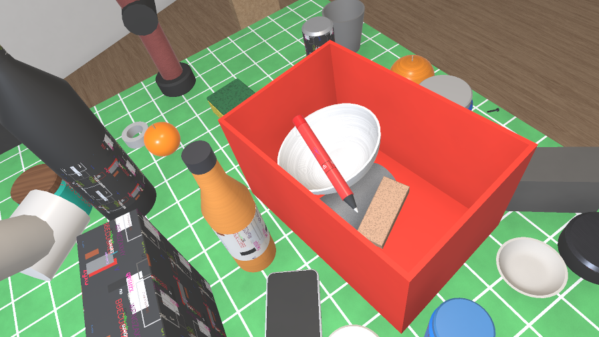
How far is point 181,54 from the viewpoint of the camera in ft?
7.857

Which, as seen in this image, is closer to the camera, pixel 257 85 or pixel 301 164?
pixel 301 164

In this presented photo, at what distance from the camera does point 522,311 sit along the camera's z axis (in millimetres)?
460

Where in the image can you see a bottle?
(230, 210)

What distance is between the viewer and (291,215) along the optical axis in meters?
0.515

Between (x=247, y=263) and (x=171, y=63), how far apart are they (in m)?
0.448

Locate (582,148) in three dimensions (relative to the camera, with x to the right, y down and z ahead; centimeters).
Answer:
(35.8, -2.5, 49.4)

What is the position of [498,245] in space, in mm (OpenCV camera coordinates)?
(260, 101, 511)

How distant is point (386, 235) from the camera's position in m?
0.472

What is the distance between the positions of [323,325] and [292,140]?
0.834 ft

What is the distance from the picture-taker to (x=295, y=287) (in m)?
0.514

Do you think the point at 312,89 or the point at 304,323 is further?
the point at 312,89

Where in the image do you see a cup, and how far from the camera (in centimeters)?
(347, 29), 73.4 centimeters

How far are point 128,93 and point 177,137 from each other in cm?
24.2

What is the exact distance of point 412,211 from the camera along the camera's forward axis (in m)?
0.558

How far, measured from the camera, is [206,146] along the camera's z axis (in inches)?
15.13

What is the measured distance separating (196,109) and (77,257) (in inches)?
13.20

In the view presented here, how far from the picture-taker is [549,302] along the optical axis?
46.1 cm

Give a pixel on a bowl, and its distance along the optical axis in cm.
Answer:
(341, 142), 57.0 cm

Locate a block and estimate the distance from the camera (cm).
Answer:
(559, 181), 47.2 cm
